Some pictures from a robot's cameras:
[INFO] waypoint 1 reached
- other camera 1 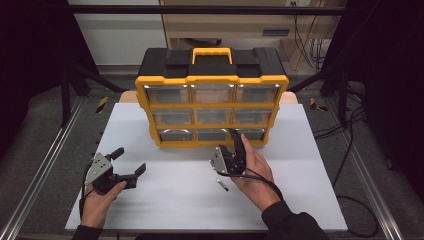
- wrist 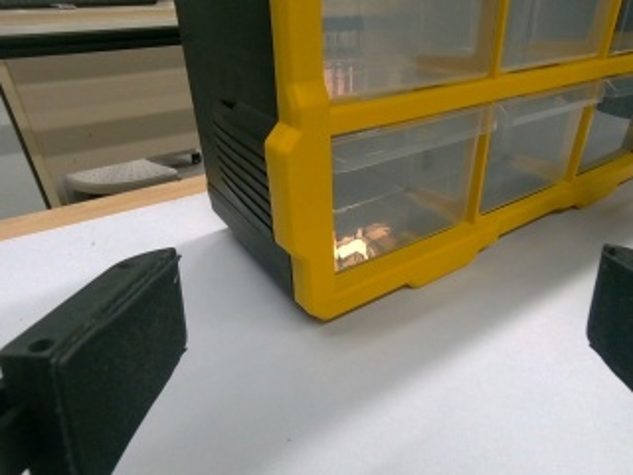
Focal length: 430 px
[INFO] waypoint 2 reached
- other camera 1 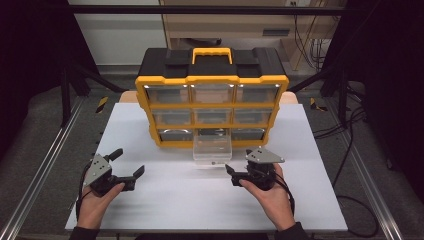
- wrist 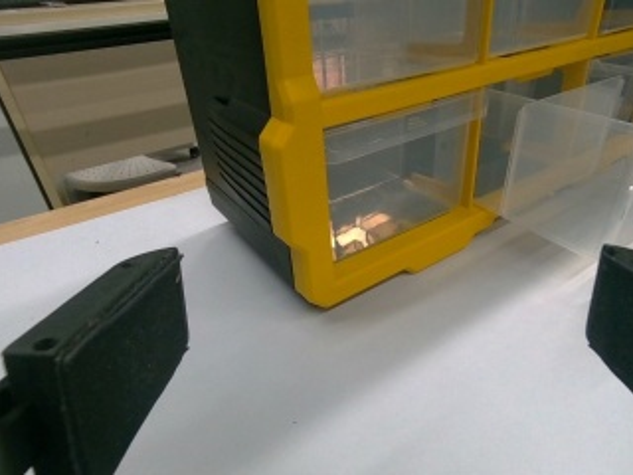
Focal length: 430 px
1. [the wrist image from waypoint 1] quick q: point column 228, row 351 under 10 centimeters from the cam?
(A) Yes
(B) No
(B)
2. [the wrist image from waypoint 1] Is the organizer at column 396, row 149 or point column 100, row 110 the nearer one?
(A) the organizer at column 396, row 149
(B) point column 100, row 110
(A)
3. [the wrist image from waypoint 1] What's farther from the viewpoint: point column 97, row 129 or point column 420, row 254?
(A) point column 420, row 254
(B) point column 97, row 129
(B)
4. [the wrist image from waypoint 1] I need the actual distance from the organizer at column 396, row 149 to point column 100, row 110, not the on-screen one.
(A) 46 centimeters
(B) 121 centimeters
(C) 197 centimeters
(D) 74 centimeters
(B)
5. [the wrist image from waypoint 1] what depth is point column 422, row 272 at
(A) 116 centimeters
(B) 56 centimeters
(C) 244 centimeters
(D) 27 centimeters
(D)
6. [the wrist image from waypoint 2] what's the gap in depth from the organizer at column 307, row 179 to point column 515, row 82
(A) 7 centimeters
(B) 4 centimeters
(A)
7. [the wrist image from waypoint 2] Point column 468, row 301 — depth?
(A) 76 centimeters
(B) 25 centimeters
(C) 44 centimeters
(B)
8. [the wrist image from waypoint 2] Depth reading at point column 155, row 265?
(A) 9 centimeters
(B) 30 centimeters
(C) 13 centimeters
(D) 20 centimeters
(A)
